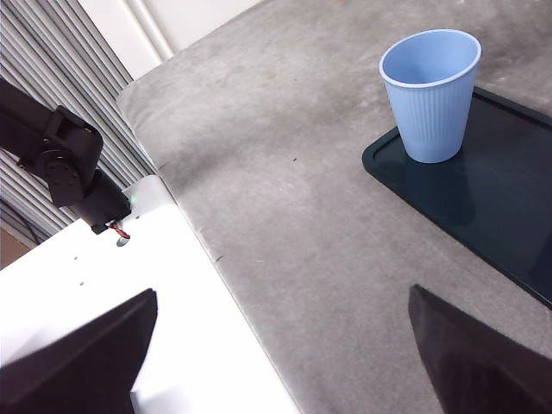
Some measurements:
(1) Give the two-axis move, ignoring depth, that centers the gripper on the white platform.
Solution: left by 7.1 centimetres, then down by 19.2 centimetres
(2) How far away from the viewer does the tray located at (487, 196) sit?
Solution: 36.2 centimetres
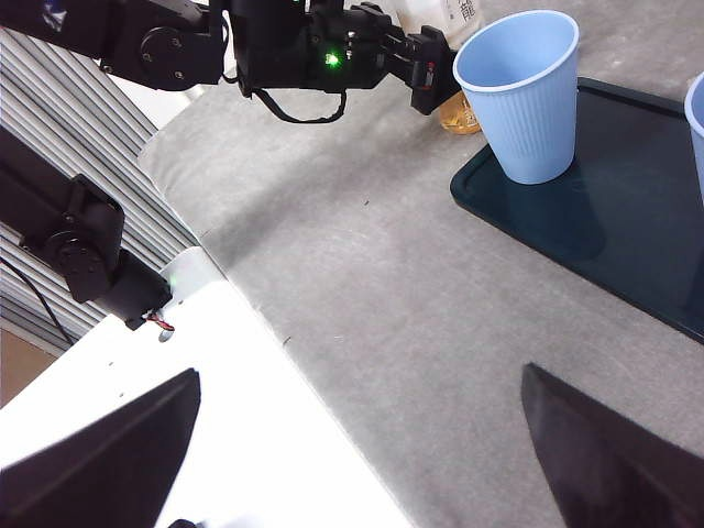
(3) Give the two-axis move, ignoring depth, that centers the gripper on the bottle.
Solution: right by 7.9 centimetres, then up by 11.0 centimetres
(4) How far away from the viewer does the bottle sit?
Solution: 40.6 centimetres
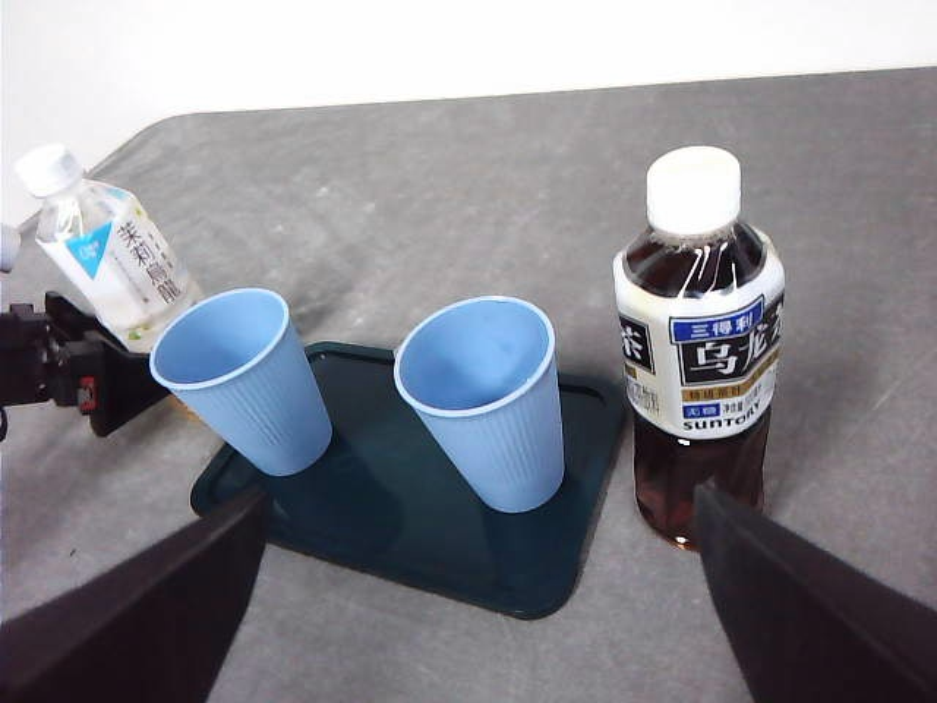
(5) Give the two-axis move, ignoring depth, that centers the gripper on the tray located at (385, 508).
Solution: left by 5.9 centimetres, then down by 16.8 centimetres
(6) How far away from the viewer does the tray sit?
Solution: 40.8 centimetres
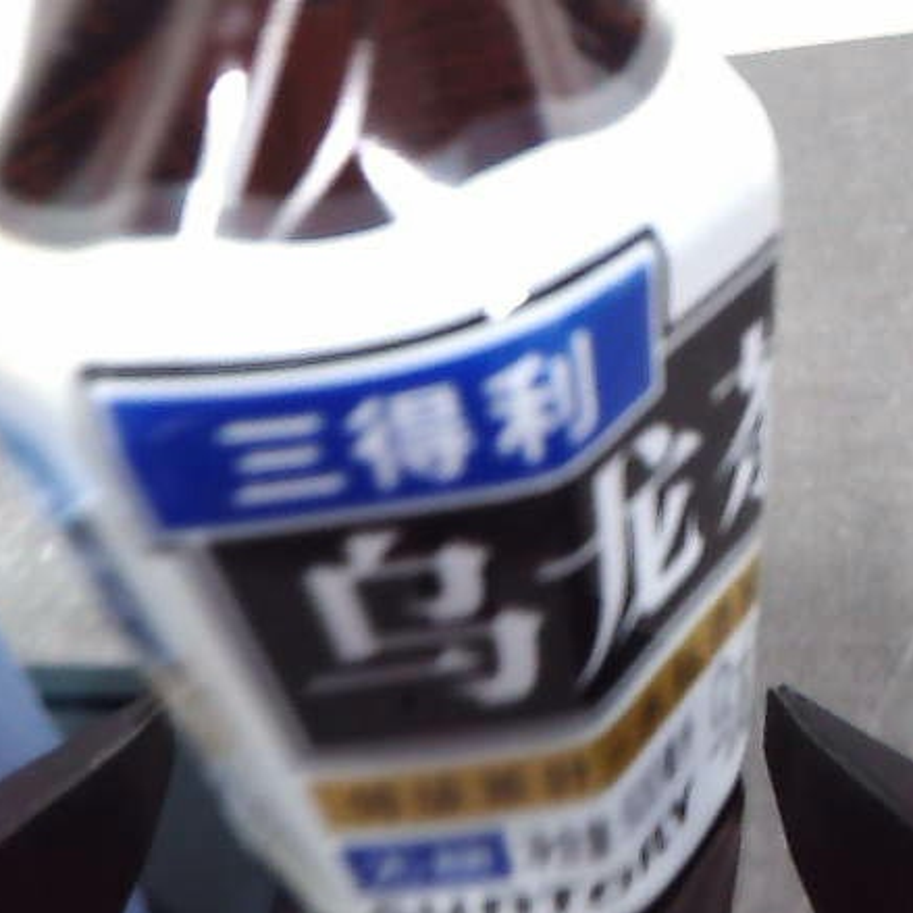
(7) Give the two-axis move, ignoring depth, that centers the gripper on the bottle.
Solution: left by 0.7 centimetres, then up by 6.3 centimetres
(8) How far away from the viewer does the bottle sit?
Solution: 5.4 centimetres
